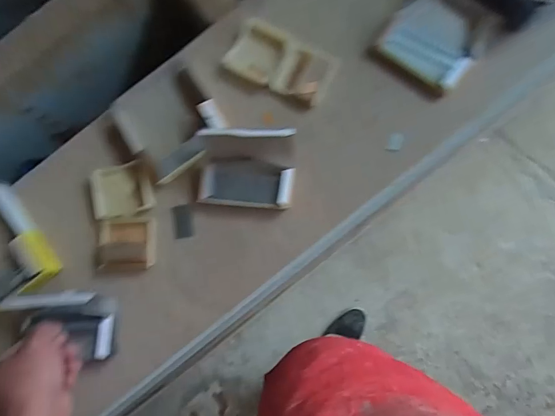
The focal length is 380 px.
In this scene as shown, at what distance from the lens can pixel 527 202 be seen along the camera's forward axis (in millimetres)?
1336

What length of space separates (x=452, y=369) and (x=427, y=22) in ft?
3.681

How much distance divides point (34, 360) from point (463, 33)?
664 millimetres

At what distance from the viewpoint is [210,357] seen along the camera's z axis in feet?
4.409

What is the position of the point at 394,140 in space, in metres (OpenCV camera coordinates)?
(0.162, -0.093, 0.531)

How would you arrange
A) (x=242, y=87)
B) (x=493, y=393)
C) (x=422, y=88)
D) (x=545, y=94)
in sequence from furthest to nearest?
1. (x=545, y=94)
2. (x=493, y=393)
3. (x=242, y=87)
4. (x=422, y=88)

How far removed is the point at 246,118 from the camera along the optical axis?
58.0 cm

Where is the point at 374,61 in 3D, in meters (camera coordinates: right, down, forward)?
(0.136, -0.206, 0.540)

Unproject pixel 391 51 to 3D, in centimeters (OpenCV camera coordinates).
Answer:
(15.6, -21.5, 52.9)

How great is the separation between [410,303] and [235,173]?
39.36 inches

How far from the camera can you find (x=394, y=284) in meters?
1.311

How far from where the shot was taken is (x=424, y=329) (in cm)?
128.6

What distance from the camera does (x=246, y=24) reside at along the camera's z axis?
55.8 cm

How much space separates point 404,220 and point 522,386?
0.634 m

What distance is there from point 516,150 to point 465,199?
245 mm

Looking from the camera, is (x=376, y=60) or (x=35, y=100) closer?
(x=376, y=60)

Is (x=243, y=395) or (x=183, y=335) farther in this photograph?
(x=243, y=395)

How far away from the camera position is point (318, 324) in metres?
1.290

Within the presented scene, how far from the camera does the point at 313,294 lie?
129.8 centimetres

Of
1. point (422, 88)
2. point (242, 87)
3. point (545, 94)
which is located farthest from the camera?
point (545, 94)

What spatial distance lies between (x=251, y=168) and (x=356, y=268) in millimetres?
894

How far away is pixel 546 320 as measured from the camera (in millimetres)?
1266

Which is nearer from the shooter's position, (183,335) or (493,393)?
(183,335)
